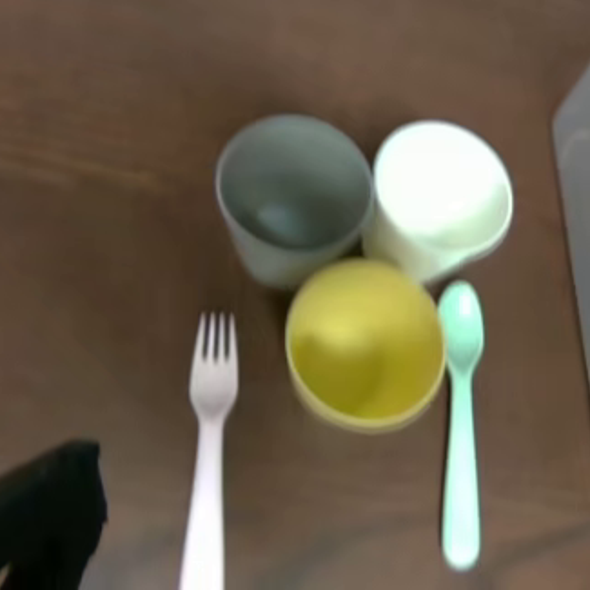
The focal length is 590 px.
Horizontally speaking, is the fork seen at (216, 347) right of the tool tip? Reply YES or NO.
NO.
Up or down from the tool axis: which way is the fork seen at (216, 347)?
Down.
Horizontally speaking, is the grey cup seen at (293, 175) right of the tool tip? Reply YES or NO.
NO.
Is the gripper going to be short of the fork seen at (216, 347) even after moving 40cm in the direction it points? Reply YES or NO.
NO.
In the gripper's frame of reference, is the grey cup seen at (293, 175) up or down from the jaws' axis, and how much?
0.032m down.
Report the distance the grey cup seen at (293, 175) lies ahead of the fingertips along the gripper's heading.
0.259m.
